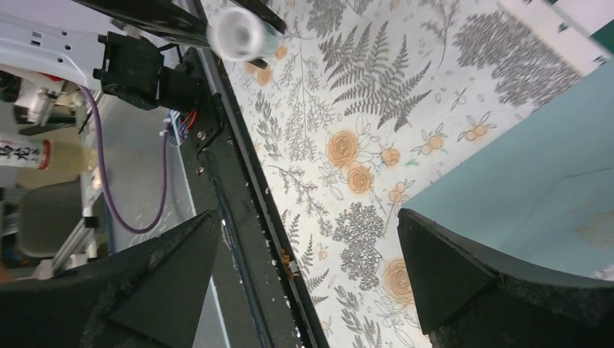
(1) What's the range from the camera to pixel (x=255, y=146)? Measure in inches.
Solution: 16.8 in
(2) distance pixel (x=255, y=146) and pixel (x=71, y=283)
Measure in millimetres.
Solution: 371 mm
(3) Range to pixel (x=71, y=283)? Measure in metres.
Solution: 0.063 m
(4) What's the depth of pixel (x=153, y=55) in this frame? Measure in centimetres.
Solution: 43.0 cm
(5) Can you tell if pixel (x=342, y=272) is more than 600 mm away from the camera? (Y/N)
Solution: N
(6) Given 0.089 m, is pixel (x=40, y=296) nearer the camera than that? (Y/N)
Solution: Y
